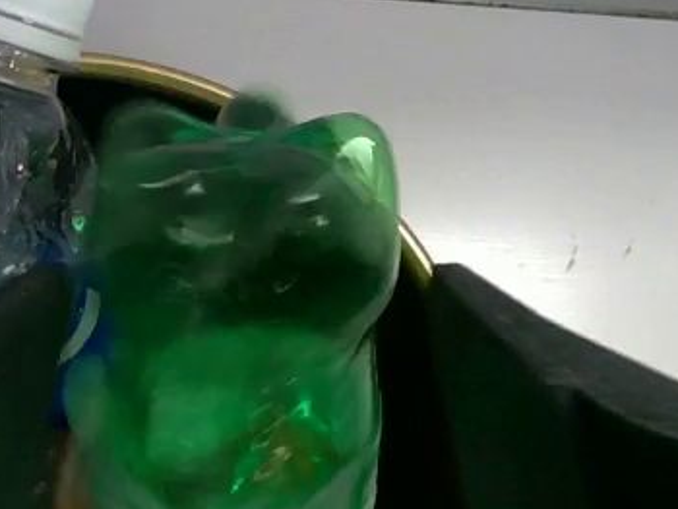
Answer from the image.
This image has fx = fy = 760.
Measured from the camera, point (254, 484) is 14 cm away.
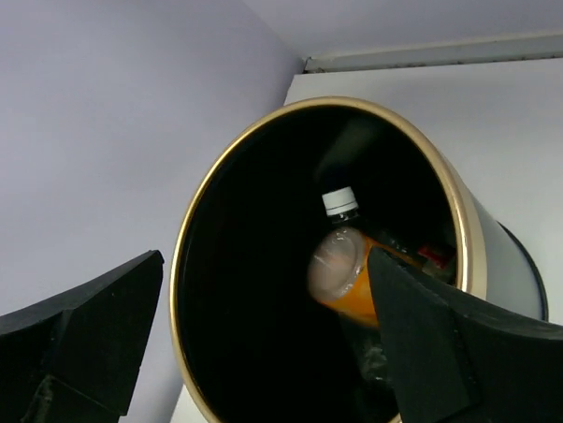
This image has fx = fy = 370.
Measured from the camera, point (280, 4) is 57 cm away.
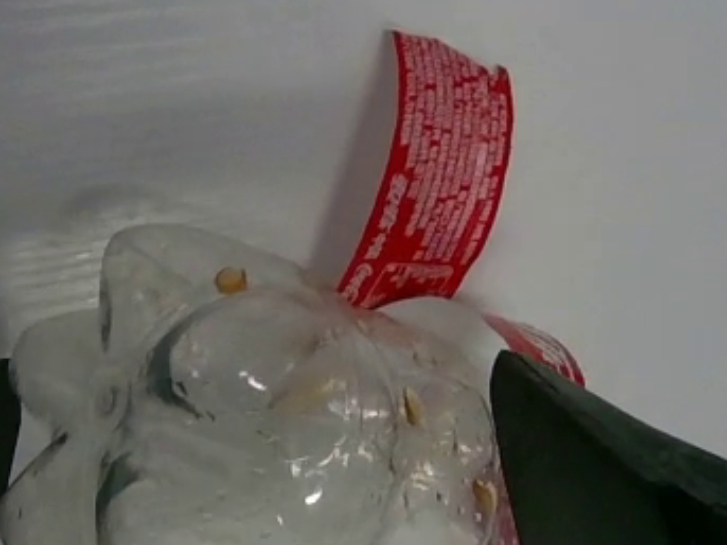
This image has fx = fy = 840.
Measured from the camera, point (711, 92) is 22 cm away.
